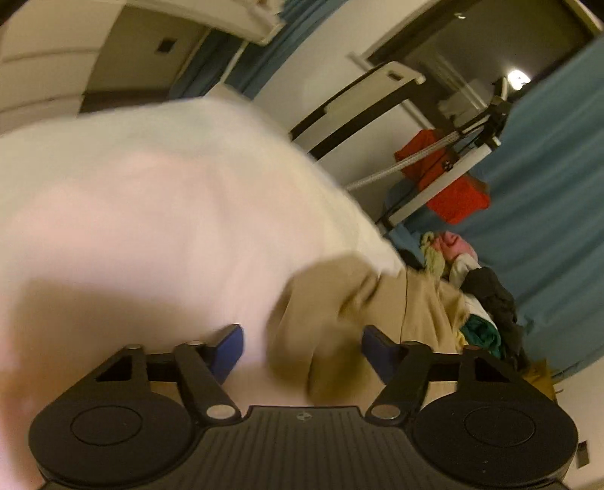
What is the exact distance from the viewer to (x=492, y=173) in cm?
101.8

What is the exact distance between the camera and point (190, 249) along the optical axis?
16.2 cm

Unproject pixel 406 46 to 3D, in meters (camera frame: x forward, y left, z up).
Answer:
(1.057, -0.524, 1.112)

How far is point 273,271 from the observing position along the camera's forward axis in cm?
20.2

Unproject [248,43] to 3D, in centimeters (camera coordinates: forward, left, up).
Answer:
(107.9, 28.3, 109.9)

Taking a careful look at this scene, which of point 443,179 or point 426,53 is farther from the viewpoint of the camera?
point 426,53

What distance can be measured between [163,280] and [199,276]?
0.024m

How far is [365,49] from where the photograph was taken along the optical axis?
1050mm

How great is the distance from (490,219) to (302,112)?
1.088 m

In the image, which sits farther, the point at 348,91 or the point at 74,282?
the point at 348,91

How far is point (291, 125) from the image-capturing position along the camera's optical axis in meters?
1.354

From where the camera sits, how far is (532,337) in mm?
1197

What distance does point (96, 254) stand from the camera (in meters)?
0.115

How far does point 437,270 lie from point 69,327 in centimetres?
114.8

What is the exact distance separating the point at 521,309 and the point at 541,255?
31.2 cm

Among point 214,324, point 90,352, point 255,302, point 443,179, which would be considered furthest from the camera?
point 443,179

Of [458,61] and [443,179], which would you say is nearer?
[443,179]

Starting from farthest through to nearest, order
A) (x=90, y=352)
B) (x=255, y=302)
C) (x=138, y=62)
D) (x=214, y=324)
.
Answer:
(x=138, y=62) > (x=255, y=302) > (x=214, y=324) > (x=90, y=352)

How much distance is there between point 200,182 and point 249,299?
3.74 inches

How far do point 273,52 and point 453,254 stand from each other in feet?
4.174

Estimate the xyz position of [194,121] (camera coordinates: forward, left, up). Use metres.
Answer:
(0.238, 0.109, 0.139)

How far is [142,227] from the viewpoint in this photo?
144mm

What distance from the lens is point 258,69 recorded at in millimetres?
1177
